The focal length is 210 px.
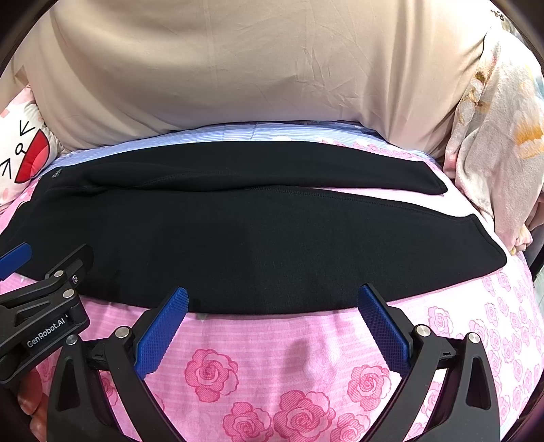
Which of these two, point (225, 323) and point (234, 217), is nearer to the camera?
point (225, 323)

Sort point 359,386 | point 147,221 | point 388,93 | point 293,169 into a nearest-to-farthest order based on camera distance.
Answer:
point 359,386 → point 147,221 → point 293,169 → point 388,93

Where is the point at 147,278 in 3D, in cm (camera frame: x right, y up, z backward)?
(-10.8, -4.2, -15.4)

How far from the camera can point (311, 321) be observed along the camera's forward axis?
14.4 cm

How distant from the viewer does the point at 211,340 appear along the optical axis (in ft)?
0.43

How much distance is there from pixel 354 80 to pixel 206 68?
30.2 cm

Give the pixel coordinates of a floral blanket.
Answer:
[499, 152]

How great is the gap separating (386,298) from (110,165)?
1.267 feet

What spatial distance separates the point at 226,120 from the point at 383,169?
348mm

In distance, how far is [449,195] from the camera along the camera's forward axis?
31.7 centimetres

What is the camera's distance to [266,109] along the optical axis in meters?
0.40

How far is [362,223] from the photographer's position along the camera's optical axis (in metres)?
0.22

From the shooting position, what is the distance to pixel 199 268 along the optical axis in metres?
0.17

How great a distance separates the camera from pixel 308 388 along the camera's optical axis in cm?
10.8

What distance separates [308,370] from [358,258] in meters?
0.11

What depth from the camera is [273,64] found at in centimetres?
30.1

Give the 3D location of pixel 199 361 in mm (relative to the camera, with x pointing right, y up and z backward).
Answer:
(-51, -90, -116)

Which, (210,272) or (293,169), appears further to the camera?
(293,169)
